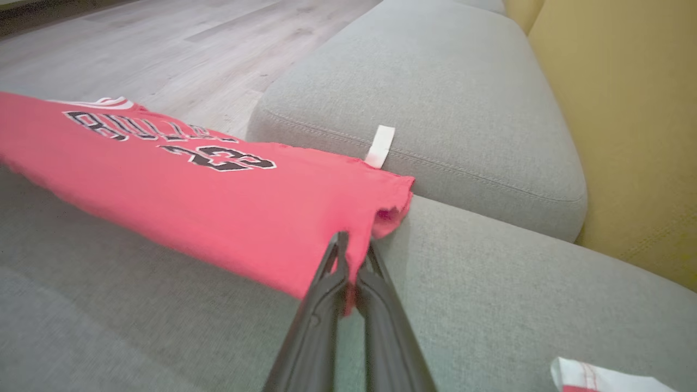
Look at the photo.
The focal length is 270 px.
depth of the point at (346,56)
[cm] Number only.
50.8
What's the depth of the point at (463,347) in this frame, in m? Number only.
0.170
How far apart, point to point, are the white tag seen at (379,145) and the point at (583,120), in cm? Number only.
42.1
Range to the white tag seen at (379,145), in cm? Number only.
38.6
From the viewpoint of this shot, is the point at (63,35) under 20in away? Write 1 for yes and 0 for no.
0
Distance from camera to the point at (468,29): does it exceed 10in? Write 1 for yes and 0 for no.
1
